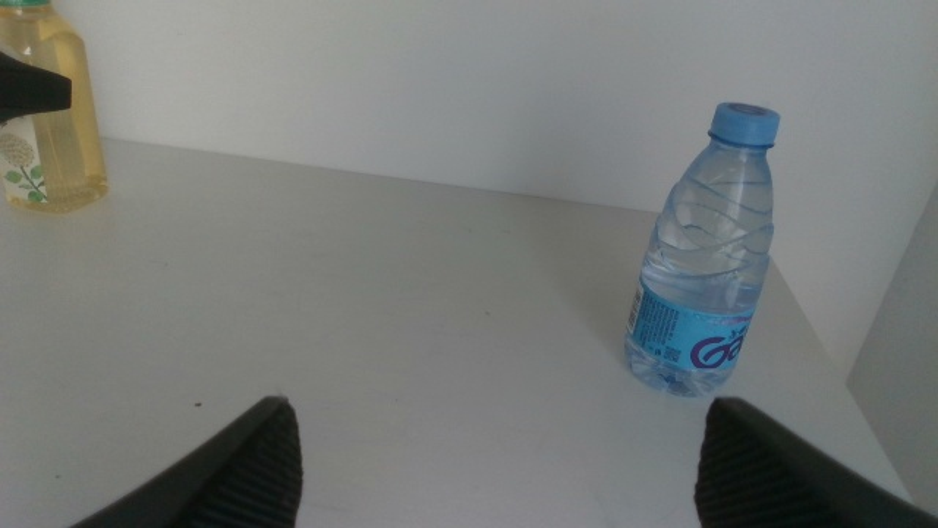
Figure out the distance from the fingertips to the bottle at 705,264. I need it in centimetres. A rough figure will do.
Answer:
26
